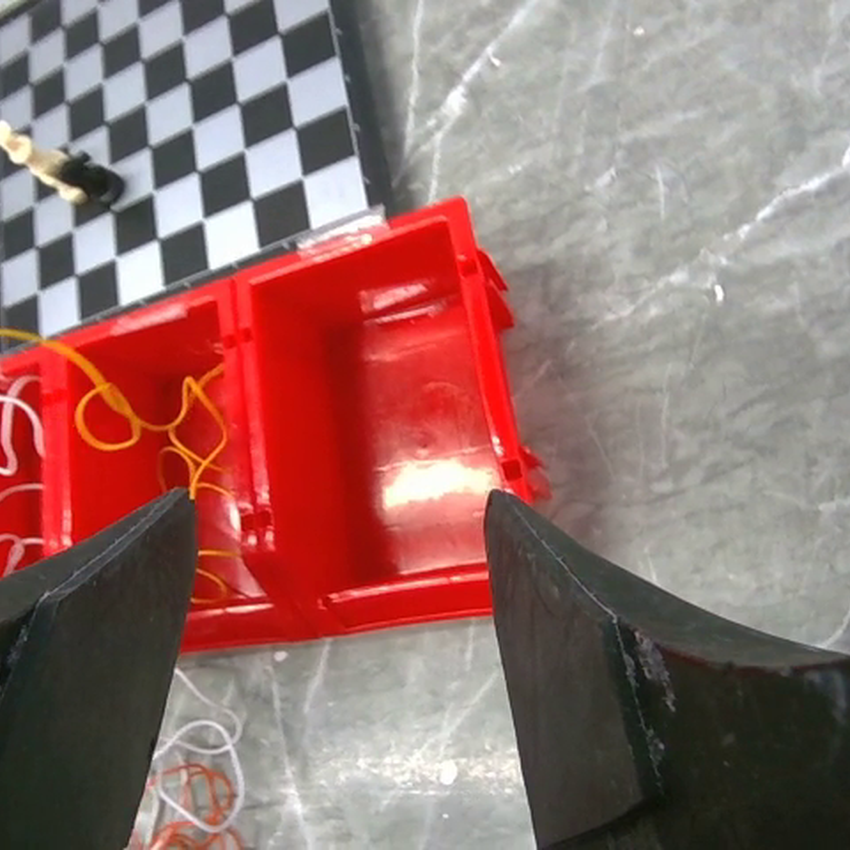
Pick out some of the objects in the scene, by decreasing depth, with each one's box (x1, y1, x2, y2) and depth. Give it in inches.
chess piece: [55, 152, 126, 207]; 18.1 in
yellow string: [74, 365, 223, 452]; 16.8 in

